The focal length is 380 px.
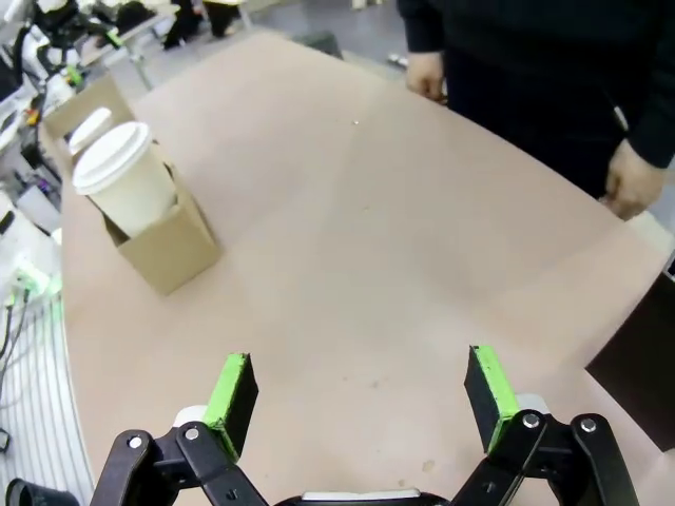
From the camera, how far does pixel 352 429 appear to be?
0.924 feet

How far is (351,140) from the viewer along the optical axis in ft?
1.619

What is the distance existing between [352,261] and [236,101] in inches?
17.61

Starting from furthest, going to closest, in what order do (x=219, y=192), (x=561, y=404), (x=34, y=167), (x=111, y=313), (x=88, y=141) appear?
(x=34, y=167) → (x=219, y=192) → (x=111, y=313) → (x=88, y=141) → (x=561, y=404)

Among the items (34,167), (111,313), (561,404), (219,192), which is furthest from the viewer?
(34,167)

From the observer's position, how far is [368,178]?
0.442 m

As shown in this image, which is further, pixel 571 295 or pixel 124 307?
pixel 124 307

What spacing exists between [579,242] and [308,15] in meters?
4.248

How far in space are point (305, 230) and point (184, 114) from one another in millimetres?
454

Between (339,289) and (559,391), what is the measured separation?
8.54 inches

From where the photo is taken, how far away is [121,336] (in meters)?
0.388

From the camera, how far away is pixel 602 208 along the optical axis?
341 mm

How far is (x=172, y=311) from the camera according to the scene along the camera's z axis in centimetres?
39.3

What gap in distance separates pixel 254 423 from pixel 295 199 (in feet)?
0.845

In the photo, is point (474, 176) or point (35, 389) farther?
point (35, 389)

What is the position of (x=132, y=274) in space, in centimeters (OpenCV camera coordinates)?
(-26.2, 1.7, 44.4)

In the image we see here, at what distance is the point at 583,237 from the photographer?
328 millimetres

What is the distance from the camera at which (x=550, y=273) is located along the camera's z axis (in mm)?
317

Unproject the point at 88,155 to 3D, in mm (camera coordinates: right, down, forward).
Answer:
(-246, -105, 314)

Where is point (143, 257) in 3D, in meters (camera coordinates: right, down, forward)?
(-0.197, -0.004, 0.358)

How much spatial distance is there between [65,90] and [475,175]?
2180mm

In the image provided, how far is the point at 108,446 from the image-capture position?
31.1 centimetres

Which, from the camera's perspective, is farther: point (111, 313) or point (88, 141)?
point (111, 313)
